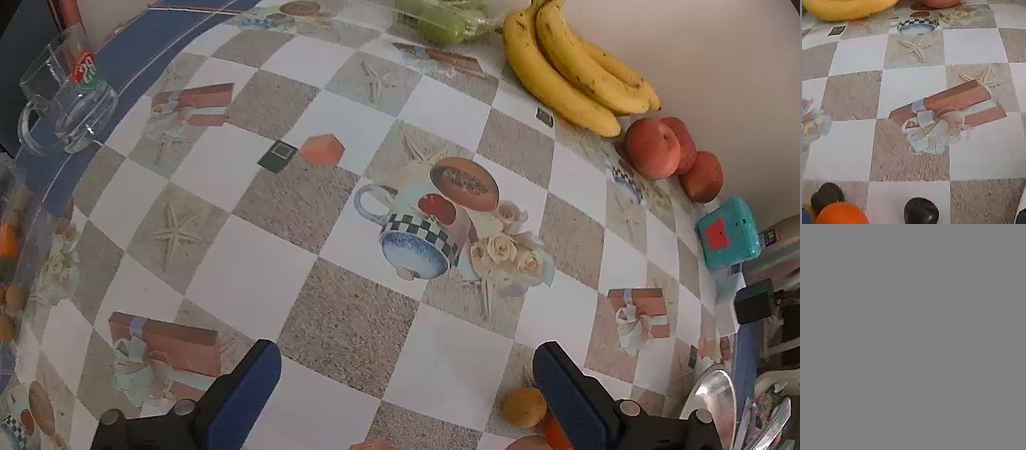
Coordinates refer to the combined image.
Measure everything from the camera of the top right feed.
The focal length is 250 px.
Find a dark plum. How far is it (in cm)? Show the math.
Position in the image: (922, 216)
Endpoints: (903, 216), (939, 216)
Size in the image = 939 − 903 = 36 px
True size ≈ 2.5 cm
Distance = focal length × true size / size in the image = 250 × 2.5 / 36 = 17.4 cm
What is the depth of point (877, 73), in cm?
25.8
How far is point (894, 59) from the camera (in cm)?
26.4
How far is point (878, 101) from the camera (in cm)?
24.1
